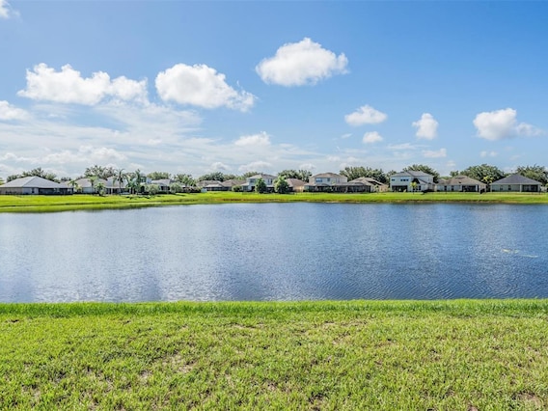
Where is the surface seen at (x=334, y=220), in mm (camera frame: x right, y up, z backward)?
(6506, -1621, -39970)

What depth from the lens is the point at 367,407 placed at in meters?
4.87

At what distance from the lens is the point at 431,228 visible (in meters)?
32.0

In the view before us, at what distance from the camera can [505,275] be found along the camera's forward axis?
1567 centimetres

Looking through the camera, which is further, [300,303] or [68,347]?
[300,303]

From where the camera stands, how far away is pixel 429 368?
5761 mm

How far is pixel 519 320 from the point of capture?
7890 mm

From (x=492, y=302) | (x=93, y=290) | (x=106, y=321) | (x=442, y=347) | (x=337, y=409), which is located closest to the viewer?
(x=337, y=409)

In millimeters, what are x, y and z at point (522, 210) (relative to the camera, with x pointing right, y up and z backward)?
(33337, -728, -49064)

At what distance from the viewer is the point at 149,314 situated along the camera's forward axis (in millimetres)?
8901

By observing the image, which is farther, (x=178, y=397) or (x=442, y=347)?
(x=442, y=347)

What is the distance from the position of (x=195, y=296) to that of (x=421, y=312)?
7.93m

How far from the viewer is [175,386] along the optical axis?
5445 mm

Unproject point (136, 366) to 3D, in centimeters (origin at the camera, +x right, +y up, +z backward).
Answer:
(-218, -256, -601)

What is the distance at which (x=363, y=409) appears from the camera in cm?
482

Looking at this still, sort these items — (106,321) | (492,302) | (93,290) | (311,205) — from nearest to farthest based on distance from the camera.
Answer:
(106,321) < (492,302) < (93,290) < (311,205)

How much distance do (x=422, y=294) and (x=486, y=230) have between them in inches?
818

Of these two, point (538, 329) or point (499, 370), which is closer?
point (499, 370)

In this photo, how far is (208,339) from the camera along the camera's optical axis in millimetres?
7033

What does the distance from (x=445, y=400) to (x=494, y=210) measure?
52.6 m

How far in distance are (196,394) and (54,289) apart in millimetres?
11934

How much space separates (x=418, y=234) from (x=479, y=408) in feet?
80.6

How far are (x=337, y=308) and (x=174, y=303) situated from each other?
4454mm
